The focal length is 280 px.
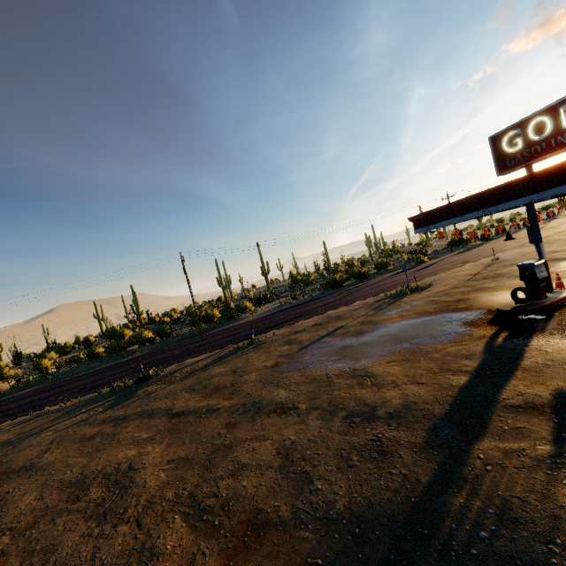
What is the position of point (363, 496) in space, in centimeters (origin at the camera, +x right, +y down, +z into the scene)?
(134, 355, 470)

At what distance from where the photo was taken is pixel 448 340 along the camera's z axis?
401 inches

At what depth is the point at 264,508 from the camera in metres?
5.06

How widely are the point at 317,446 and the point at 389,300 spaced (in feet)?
47.4

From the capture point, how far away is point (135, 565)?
461cm

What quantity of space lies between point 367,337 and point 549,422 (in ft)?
25.5

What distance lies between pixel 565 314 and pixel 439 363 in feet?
17.2

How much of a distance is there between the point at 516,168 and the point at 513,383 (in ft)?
26.7

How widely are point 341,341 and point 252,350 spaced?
17.0 feet

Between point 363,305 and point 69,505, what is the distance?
55.6ft

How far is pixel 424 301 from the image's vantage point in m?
16.4

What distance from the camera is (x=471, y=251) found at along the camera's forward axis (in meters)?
33.0

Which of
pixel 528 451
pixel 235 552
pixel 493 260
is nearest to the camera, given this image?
pixel 235 552

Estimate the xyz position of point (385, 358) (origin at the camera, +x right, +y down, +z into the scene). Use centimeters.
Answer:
(361, 267, 1001)

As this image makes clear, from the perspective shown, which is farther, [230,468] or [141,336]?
[141,336]

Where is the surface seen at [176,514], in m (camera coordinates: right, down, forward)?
(-2.06, 4.48, 5.48)

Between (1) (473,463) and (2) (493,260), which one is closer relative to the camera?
(1) (473,463)

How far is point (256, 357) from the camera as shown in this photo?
1420 cm

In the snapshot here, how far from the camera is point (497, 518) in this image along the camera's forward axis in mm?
3789

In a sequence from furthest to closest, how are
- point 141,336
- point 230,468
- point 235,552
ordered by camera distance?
1. point 141,336
2. point 230,468
3. point 235,552

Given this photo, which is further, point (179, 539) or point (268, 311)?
point (268, 311)

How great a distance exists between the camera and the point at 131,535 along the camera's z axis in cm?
525

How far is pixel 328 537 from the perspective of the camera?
4230mm
